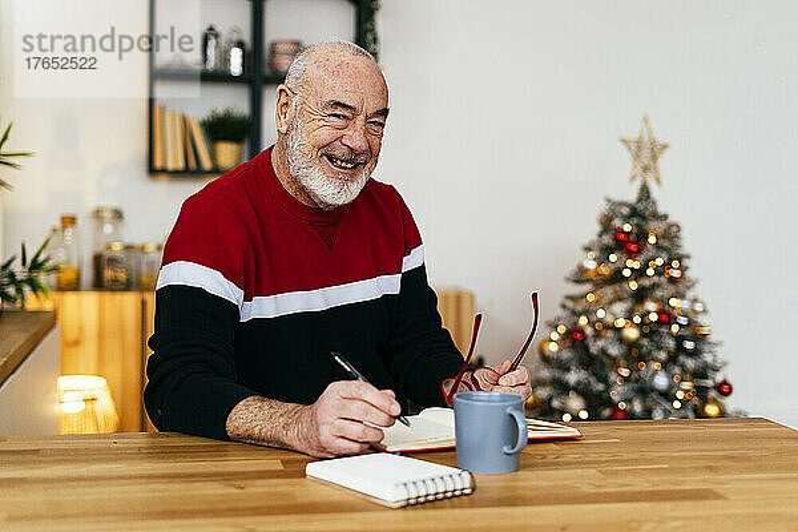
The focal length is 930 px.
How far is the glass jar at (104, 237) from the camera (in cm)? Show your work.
Edge pixels: (100, 206), (101, 287)
Actual size ~ 32.9 cm
Apparent size = sqrt((101 - 100)**2 + (287 - 206)**2) = 81 px
Distance from the camera = focal length * actual size / apparent size = 930 * 32.9 / 81 = 377.7 cm
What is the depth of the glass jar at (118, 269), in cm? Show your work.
Edge pixels: (116, 241), (116, 290)
Actual size ~ 19.0 cm
Apparent size = 290 - 241 = 49 px
Distance from the camera = focal length * actual size / apparent size = 930 * 19.0 / 49 = 360.6 cm
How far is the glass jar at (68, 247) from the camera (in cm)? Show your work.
Edge pixels: (70, 213), (67, 291)
Actual size ~ 30.0 cm
Apparent size = sqrt((70 - 67)**2 + (291 - 213)**2) = 78 px
Distance from the camera = focal length * actual size / apparent size = 930 * 30.0 / 78 = 357.7 cm
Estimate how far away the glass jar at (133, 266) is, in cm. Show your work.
Edge pixels: (132, 243), (132, 290)
Actual size ~ 18.6 cm
Apparent size = 290 - 243 = 47 px
Distance from the camera = focal length * actual size / apparent size = 930 * 18.6 / 47 = 368.0 cm
